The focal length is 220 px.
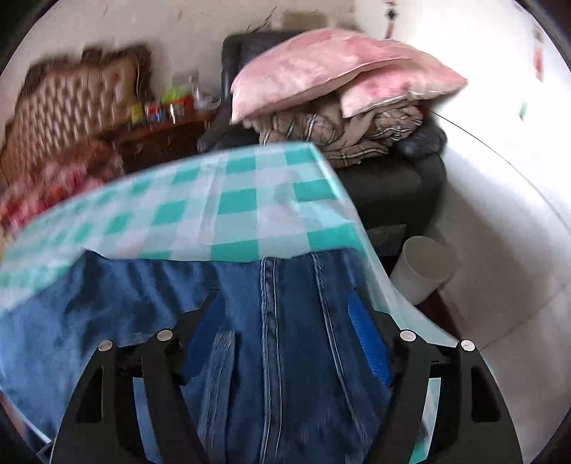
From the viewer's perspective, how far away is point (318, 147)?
0.636m

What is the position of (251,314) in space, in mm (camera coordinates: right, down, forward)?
(-27, 58, 156)

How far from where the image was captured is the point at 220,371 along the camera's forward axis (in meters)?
0.130

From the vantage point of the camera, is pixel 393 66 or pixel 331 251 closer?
pixel 331 251

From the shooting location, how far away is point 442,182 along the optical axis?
2.230ft

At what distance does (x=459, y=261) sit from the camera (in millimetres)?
693

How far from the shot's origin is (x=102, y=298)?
0.581 ft

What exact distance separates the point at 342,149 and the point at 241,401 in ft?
2.226

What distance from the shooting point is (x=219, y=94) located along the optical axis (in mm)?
1027

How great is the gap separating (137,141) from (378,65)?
1058mm

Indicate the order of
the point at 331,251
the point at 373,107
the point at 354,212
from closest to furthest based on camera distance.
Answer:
the point at 331,251 < the point at 354,212 < the point at 373,107

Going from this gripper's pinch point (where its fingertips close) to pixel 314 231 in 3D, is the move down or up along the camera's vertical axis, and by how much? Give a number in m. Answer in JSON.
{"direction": "up", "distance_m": 0.043}

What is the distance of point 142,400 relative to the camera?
4.41 inches

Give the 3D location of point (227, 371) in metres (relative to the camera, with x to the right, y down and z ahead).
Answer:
(-0.042, 0.094, 0.130)

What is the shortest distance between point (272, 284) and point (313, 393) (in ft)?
0.291

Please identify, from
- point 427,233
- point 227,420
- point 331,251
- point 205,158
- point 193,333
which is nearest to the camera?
point 193,333

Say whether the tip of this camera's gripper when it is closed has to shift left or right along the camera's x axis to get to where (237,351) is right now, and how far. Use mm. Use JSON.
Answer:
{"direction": "left", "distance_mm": 37}

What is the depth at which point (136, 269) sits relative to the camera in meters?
0.203

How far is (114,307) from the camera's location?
0.172m

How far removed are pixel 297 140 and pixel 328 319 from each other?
0.559 m

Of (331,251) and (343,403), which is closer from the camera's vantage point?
(343,403)

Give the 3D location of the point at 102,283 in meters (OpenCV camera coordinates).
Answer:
(-0.221, 0.055, 0.190)

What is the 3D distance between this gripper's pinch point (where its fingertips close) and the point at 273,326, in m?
0.035

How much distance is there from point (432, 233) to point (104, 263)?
3.593ft

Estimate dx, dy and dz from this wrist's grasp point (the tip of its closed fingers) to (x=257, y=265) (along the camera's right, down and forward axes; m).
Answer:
(-0.026, -0.012, 0.055)

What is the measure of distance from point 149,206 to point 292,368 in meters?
0.343

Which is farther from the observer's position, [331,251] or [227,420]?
[331,251]
